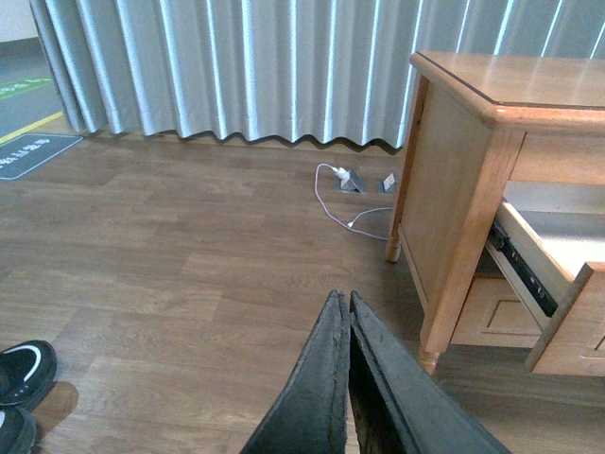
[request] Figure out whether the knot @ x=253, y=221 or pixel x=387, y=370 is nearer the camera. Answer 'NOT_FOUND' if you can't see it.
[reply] NOT_FOUND
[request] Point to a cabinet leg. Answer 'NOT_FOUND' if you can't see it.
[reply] x=396, y=218
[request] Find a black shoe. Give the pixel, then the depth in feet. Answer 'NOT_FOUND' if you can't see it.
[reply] x=24, y=372, 2.0 ft
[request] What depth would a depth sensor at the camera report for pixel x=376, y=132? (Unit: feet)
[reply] 5.7 ft
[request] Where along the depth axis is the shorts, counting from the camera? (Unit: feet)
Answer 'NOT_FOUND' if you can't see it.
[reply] NOT_FOUND
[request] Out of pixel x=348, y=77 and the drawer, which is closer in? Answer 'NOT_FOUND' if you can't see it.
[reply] the drawer
